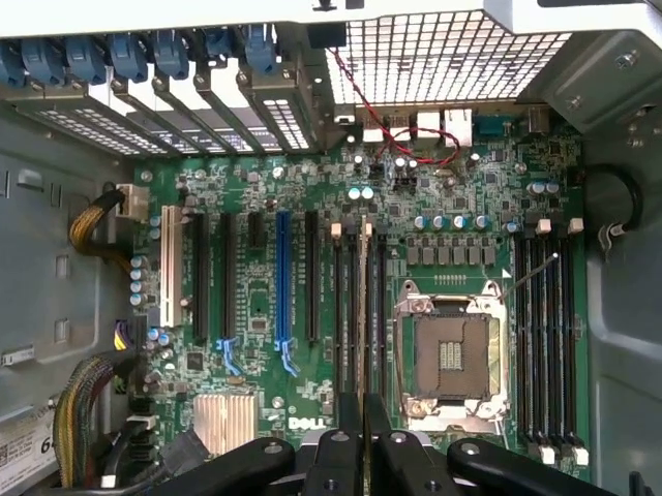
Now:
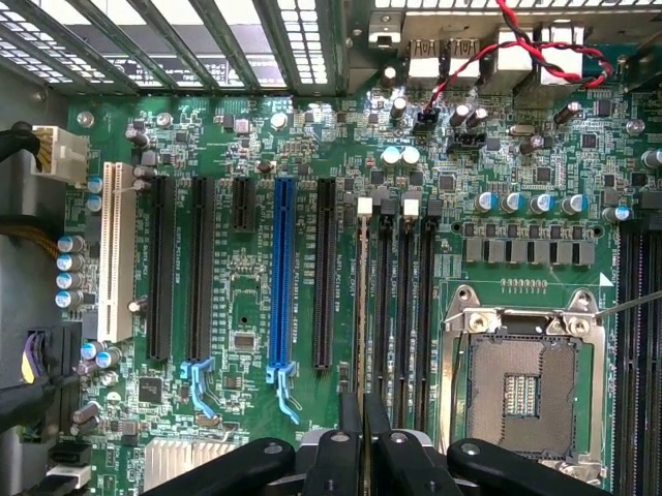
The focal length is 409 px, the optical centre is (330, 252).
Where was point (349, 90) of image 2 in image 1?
[327, 148]
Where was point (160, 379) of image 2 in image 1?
[202, 353]
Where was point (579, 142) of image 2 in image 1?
[484, 179]
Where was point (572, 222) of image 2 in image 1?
[481, 234]
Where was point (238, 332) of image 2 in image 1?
[254, 318]
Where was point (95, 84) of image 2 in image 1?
[154, 154]
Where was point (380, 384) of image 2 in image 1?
[352, 351]
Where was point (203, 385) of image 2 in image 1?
[232, 355]
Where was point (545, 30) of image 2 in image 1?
[446, 111]
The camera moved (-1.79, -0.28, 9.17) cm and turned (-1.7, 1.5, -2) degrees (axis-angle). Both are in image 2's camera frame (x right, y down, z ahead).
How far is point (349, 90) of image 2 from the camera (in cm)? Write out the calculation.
Match in image 1: (327, 148)
Lens distortion: small
Without the rotation = (327, 148) rotated by (1.7, -1.5, 2) degrees = (320, 135)
Parallax in y = 135 - 90 = 45 px
Pixels from centre = 135 - 252 = -117 px
Depth = (focal length · move down - pixels from centre · move ahead) / parallax = (409 · (-0.28) - (-117) · 9.17) / 45 = (-114.52 - (-1072.89)) / 45 = 958.37 / 45 = 21.3 cm
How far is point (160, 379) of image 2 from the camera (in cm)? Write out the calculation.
Match in image 1: (202, 353)
Lens distortion: small
Without the rotation = (202, 353) rotated by (1.7, -1.5, 2) degrees = (188, 336)
Parallax in y = 336 - 379 = -43 px
Pixels from centre = 336 - 252 = 84 px
Depth = (focal length · move down - pixels from centre · move ahead) / parallax = (409 · (-0.28) - 84 · 9.17) / (-43) = (-114.52 - 770.28) / (-43) = -884.8 / (-43) = 20.6 cm
